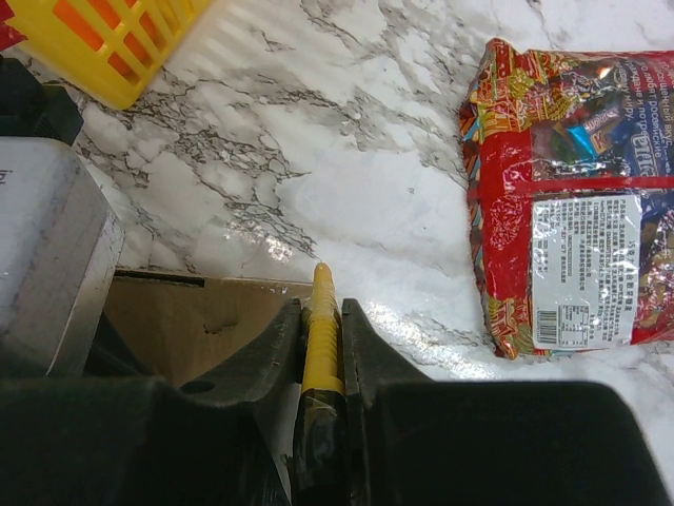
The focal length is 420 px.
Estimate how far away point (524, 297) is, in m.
0.275
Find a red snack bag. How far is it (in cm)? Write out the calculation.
Location: (567, 131)
Opposite edges: (567, 53), (567, 352)
Size in the image = 352 - 53 = 299 px
True size ≈ 19.6 cm
Depth = focal length * true size / size in the image = 420 * 19.6 / 299 = 27.5 cm
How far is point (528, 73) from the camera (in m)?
0.268
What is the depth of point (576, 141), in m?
0.262
